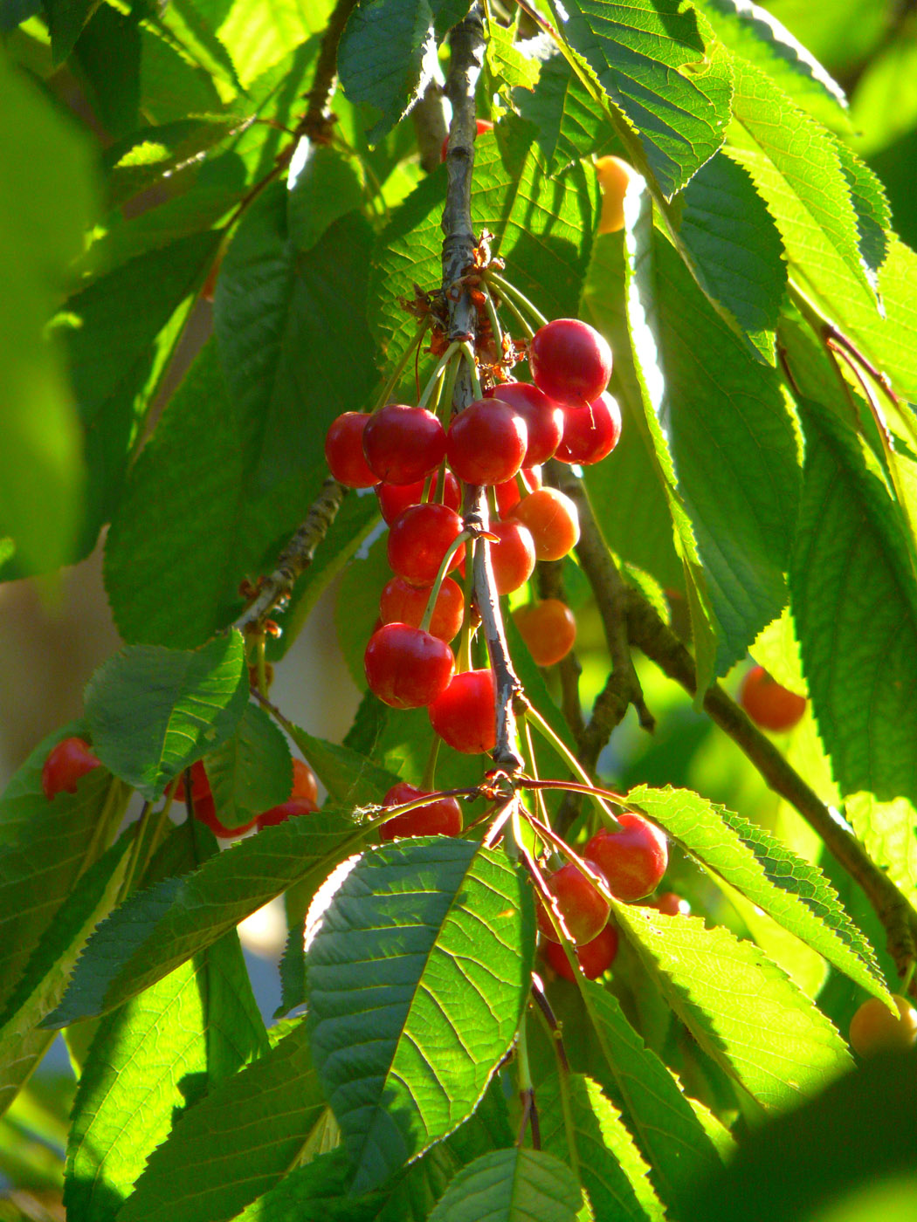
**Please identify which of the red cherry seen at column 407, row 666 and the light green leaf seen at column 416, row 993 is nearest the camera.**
The light green leaf

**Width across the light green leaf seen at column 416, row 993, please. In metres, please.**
0.042 m

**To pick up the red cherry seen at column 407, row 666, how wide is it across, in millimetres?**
21 mm

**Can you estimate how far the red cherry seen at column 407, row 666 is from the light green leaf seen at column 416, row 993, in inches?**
3.5 in

